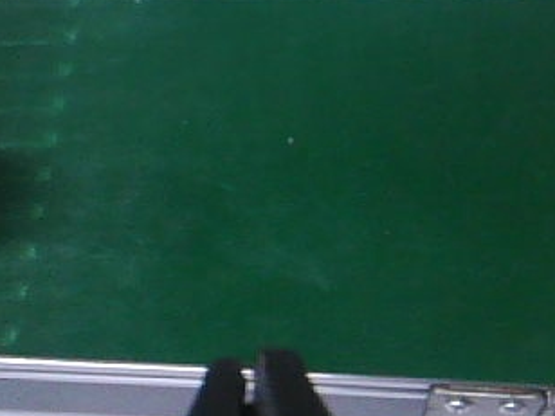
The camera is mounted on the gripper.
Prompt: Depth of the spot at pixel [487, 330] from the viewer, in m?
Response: 0.272

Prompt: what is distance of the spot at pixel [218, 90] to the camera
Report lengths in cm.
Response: 31.8

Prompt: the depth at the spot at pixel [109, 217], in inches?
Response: 11.8

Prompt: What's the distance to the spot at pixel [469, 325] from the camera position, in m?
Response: 0.273

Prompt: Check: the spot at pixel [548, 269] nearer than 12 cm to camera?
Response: no

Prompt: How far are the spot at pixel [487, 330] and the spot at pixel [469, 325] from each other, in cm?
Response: 0.5

